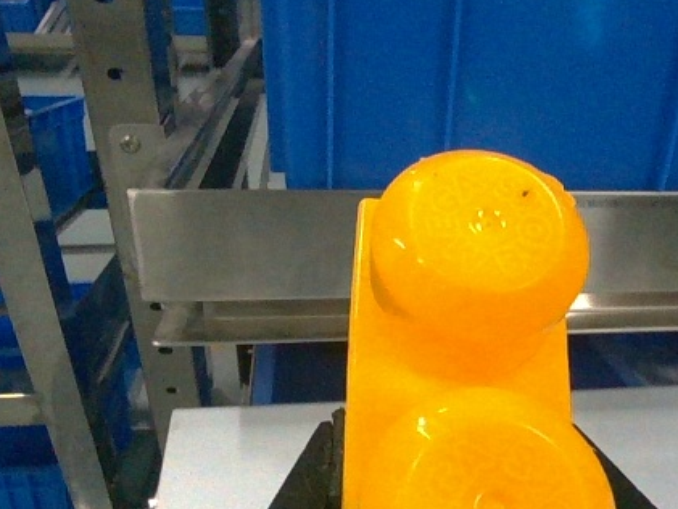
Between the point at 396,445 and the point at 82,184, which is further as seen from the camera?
the point at 82,184

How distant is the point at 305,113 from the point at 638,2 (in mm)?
184

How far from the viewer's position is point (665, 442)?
1.453ft

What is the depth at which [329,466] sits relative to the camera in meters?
0.079

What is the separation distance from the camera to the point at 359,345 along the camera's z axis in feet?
0.258

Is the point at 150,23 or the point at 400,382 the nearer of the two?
the point at 400,382

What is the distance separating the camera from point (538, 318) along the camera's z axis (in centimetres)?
7.1

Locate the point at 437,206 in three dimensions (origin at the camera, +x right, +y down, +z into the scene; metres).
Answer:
(0.011, -0.005, 0.073)

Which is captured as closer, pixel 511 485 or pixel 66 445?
pixel 511 485

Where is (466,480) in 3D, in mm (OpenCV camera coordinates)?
(13, 23, 63)

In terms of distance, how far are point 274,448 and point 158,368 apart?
0.682 feet

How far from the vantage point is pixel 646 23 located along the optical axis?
346 millimetres

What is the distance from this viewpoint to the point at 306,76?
35.1 cm

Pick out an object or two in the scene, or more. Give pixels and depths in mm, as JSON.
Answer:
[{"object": "orange-yellow block", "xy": [474, 416], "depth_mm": 65}]

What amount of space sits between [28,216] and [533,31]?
1.202 feet

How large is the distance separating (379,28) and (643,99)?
0.154 m

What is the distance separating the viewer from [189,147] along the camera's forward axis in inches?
17.62

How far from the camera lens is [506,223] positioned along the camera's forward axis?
7.2cm
